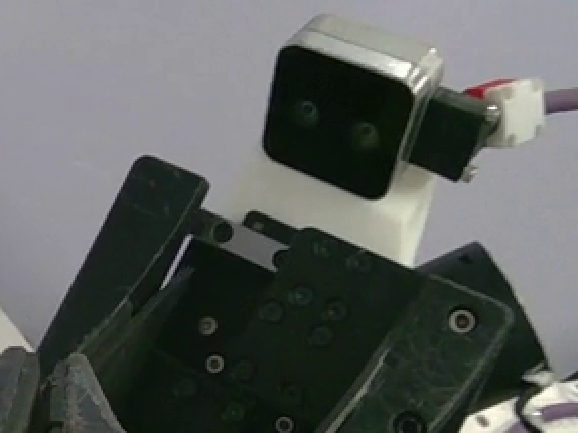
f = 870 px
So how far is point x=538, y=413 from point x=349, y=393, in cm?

The estimated distance from point x=349, y=393 to point x=538, y=413 is 27.6 centimeters.

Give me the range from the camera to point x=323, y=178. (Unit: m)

In this image, the depth of point x=323, y=178 is roughly 0.265 meters.

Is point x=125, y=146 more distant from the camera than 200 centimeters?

No.

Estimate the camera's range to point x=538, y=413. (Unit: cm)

The camera sees point x=538, y=413 at a depth of 46.7 centimeters.

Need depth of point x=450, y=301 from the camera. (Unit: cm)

Measured from the camera, point x=450, y=301 is 23.5 centimeters away.

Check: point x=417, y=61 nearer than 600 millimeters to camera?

Yes.

